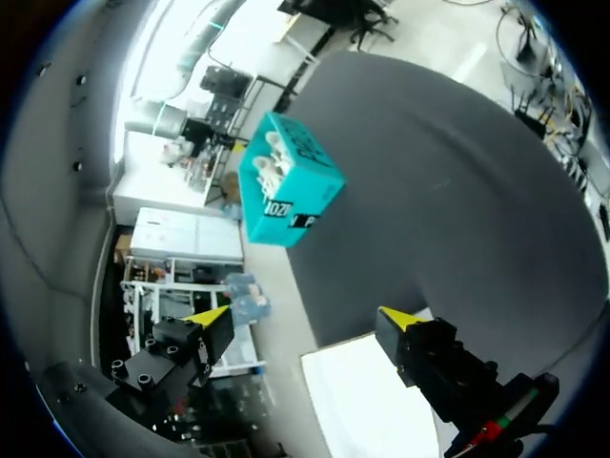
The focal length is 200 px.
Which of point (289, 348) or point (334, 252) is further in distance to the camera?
point (289, 348)

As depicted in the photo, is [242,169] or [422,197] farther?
[242,169]

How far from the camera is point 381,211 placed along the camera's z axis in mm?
405

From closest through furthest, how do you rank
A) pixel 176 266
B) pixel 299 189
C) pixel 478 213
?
1. pixel 478 213
2. pixel 299 189
3. pixel 176 266

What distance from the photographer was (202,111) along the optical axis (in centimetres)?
209.5

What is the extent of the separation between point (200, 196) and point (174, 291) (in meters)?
1.74

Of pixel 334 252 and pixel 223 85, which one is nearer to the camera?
pixel 334 252

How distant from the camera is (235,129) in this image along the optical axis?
9.150 feet

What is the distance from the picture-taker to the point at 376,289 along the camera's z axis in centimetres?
39.4

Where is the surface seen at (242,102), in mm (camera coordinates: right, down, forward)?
(-844, -1741, 2142)

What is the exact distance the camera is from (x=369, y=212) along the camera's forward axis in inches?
17.06

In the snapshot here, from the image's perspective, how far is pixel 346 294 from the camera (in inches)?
18.02

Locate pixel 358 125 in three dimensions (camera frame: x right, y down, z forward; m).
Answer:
(0.141, -0.296, 0.476)

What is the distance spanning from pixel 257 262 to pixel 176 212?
168.8 cm

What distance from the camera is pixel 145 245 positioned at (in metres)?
2.19

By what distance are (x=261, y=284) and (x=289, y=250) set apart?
2060mm

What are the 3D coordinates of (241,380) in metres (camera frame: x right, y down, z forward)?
(-1.224, 2.737, 2.926)

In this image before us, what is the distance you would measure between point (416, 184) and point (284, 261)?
1.94m

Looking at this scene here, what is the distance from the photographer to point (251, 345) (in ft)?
8.07

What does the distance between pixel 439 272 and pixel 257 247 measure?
2662 millimetres

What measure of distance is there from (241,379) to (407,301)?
154.02 inches

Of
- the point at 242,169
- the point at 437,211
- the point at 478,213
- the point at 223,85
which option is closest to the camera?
the point at 478,213

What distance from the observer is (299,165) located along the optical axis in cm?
42.0
